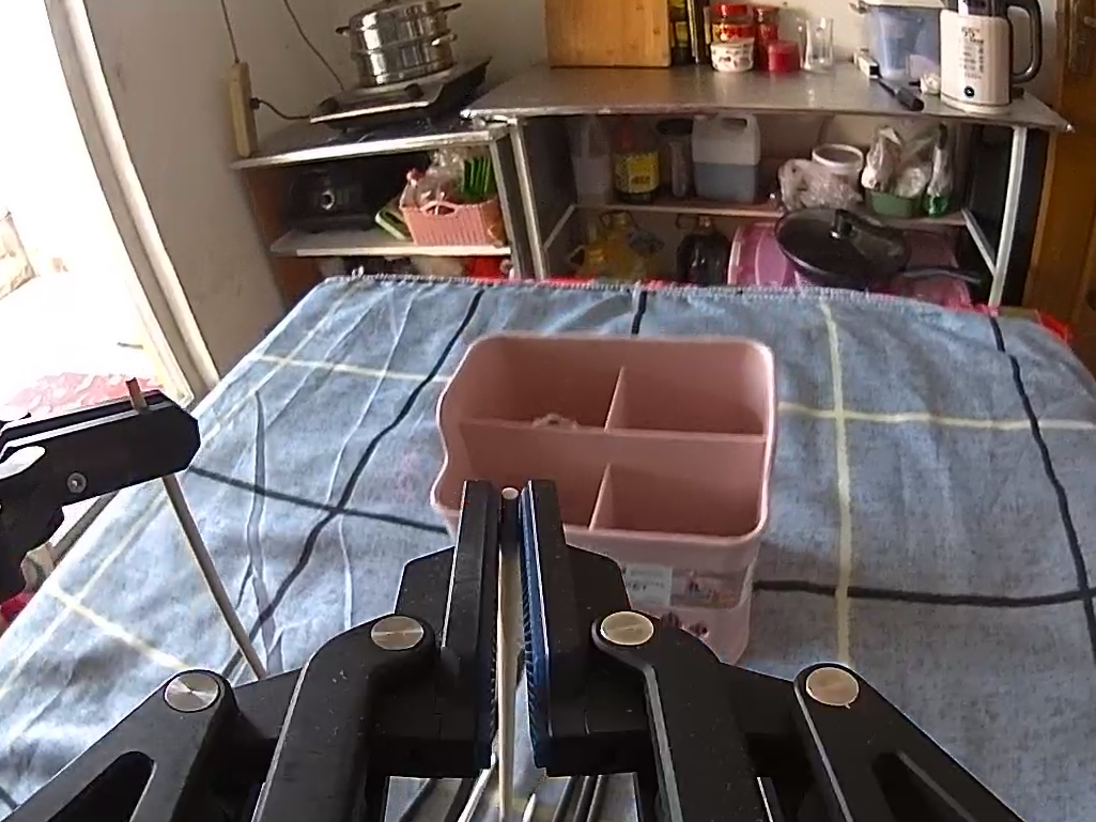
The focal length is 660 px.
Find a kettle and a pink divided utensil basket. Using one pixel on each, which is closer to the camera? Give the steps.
Kettle: at (977, 70), depth ~ 85.1 cm
Pink divided utensil basket: at (651, 436), depth ~ 28.1 cm
Comparison: 28.1 < 85.1
Closer to the camera: pink divided utensil basket
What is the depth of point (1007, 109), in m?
0.871
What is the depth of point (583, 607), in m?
0.083
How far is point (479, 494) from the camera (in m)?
0.112
